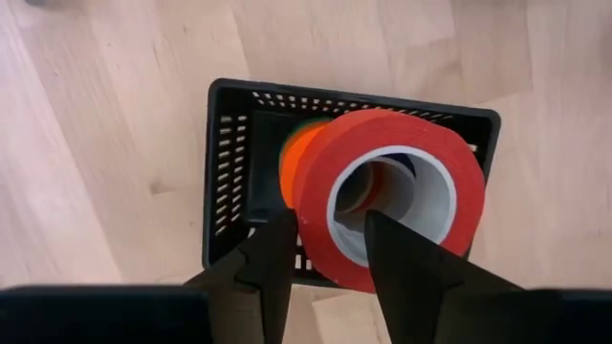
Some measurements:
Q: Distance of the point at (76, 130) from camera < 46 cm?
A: yes
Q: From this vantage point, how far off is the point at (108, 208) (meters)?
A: It's 0.228 m away.
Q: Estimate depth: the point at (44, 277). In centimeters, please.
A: Close to 23.9 cm.
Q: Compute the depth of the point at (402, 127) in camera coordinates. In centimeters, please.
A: 9.6 cm.
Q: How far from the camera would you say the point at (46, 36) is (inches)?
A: About 8.0 in.
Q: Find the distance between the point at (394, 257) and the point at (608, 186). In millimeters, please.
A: About 248 mm, straight-line.
